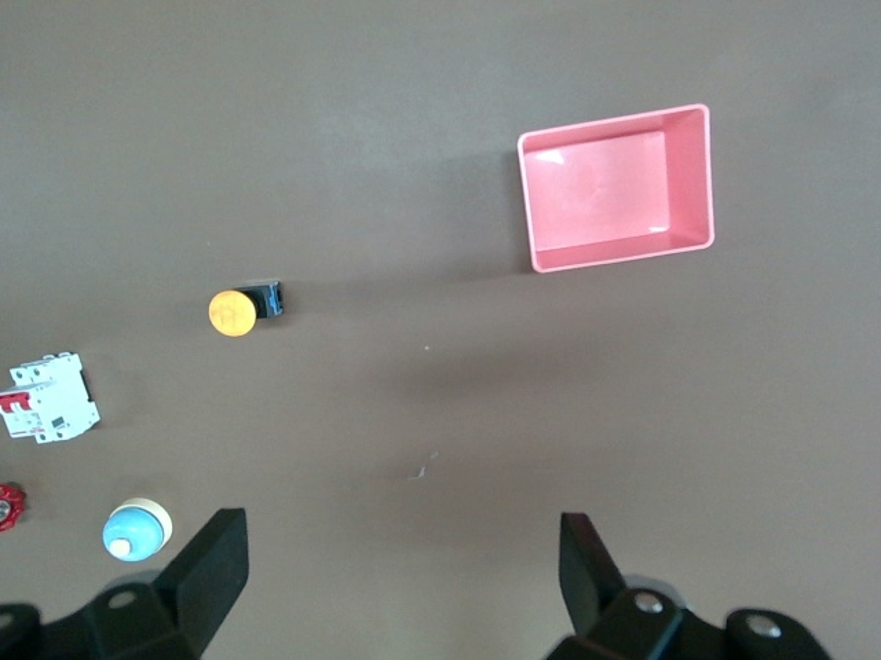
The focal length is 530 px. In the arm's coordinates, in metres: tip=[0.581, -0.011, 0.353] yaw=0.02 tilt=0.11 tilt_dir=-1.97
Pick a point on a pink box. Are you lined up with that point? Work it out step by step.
Pink box: at (622, 253)
Where the gripper would land: (445, 315)
Gap right in the image ~ 0.149 m
Gap up in the image ~ 0.061 m
Image right, in the arm's axes = (cos(yaw), sin(yaw)) = (cos(0.02), sin(0.02)) = (1.000, 0.020)
Image up, in the arm's axes = (-sin(yaw), cos(yaw)) = (-0.020, 1.000)
Move = gap right * image right + gap up * image up = 0.149 * (1.000, 0.020) + 0.061 * (-0.020, 1.000) = (0.148, 0.064) m
New position = tip + move = (0.581, -0.011) + (0.148, 0.064) = (0.729, 0.053) m
Length of the move = sqrt(0.148**2 + 0.064**2) = 0.161 m
Lined up (within 0.02 m)? 0.161 >= 0.02, so no
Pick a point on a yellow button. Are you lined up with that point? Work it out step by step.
Yellow button: at (236, 311)
Where the gripper would land: (445, 315)
Gap right in the image ~ -0.170 m
Gap up in the image ~ 0.018 m
Image right, in the arm's axes = (cos(yaw), sin(yaw)) = (cos(0.02), sin(0.02)) = (1.000, 0.020)
Image up, in the arm's axes = (-sin(yaw), cos(yaw)) = (-0.020, 1.000)
Move = gap right * image right + gap up * image up = -0.170 * (1.000, 0.020) + 0.018 * (-0.020, 1.000) = (-0.170, 0.015) m
New position = tip + move = (0.581, -0.011) + (-0.170, 0.015) = (0.411, 0.004) m
Length of the move = sqrt((-0.170)**2 + 0.015**2) = 0.171 m
Lined up (within 0.02 m)? 0.171 >= 0.02, so no
